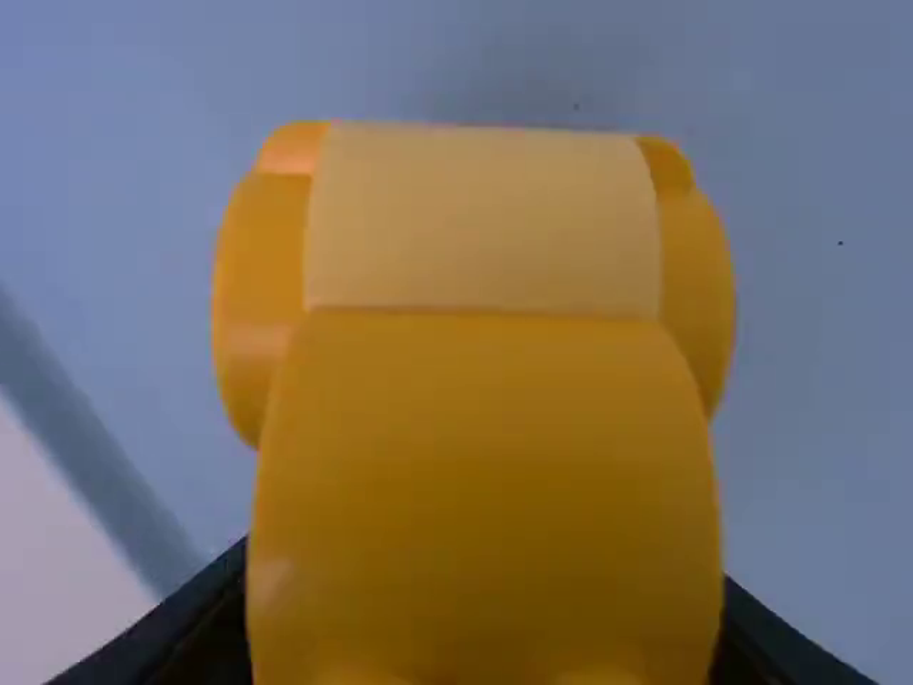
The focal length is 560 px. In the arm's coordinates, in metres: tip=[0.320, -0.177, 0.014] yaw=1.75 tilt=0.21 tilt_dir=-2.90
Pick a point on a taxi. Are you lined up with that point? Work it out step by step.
Taxi: at (485, 500)
Spot straight below the gripper: (465, 443)
Offset right in the image ≈ 0.003 m
Offset up in the image ≈ 0.029 m (as if seen from straight overhead; perspective puts the point's pixel below the landing spot)
Image right, in the arm's axes = (cos(yaw), sin(yaw)) = (cos(1.75), sin(1.75)) = (-0.178, 0.984)
Image up, in the arm's axes = (-sin(yaw), cos(yaw)) = (-0.984, -0.178)
Move = offset right × image right + offset up × image up = 0.003 × (-0.178, 0.984) + 0.029 × (-0.984, -0.178) = (-0.029, -0.002) m
Target = tip + move = (0.320, -0.177) + (-0.029, -0.002) = (0.291, -0.179) m
Length of the move = √((-0.029)² + (-0.002)²) = 0.029 m
Lined up (within 0.02 m)? 0.029 ≥ 0.02, so no
